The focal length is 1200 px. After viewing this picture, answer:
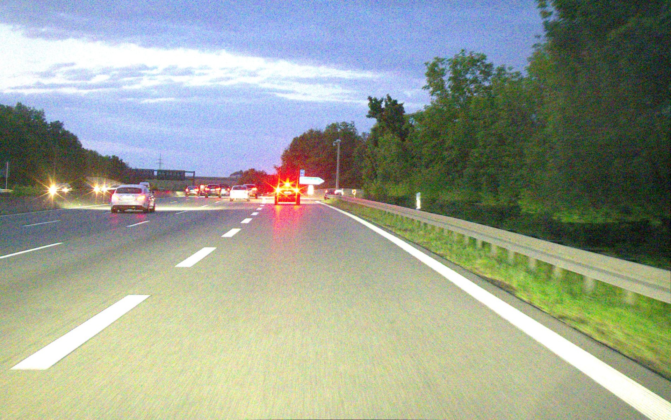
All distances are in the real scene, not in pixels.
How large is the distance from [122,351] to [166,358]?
2.23ft

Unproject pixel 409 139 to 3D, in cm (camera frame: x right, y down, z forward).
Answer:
(499, -428, 7827)

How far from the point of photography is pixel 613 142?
24.1m

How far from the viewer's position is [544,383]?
9329 millimetres

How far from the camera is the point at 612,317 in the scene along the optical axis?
523 inches

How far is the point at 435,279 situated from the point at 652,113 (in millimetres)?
8189

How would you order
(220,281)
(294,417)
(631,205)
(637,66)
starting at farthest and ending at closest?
1. (631,205)
2. (637,66)
3. (220,281)
4. (294,417)

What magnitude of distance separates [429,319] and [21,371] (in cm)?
524

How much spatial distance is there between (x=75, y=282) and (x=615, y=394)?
1102cm

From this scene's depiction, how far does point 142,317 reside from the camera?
44.6ft

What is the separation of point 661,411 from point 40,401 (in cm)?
428

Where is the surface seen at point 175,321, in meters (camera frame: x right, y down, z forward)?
(-1.76, 1.28, 13.39)

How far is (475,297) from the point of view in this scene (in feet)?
53.5

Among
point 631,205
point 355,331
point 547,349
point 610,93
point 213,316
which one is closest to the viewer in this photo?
point 547,349

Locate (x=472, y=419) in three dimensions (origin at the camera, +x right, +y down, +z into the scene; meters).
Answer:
(0.92, 1.39, 7.88)

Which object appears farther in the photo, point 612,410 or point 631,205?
point 631,205

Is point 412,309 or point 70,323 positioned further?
point 412,309

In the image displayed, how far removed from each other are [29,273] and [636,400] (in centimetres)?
1333

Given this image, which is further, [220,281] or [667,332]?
[220,281]

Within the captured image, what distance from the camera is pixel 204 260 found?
23.2 metres

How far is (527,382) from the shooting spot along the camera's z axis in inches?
366

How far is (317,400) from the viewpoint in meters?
8.57

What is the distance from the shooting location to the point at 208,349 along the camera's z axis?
11161 millimetres
